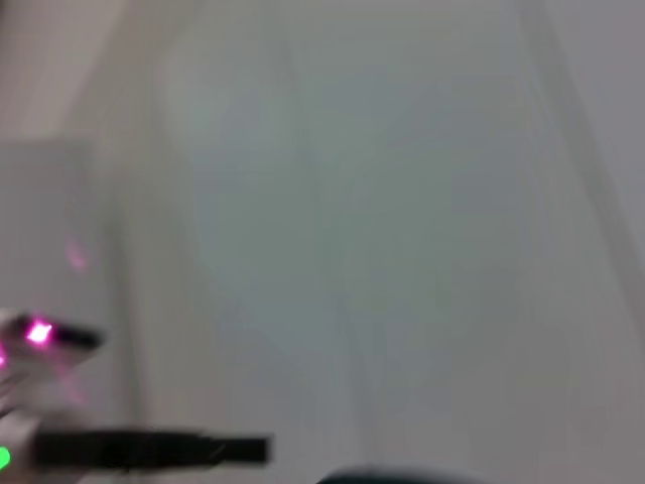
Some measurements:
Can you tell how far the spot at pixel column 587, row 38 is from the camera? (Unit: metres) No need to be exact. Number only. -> 0.50
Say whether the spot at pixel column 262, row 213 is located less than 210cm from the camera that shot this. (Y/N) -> Y
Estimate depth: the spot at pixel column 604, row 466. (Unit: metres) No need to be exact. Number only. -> 0.49
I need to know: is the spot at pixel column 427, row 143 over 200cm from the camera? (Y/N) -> N
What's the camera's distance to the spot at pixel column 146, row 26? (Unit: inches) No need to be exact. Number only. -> 42
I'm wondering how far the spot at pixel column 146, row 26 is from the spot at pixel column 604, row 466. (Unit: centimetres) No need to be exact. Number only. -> 95
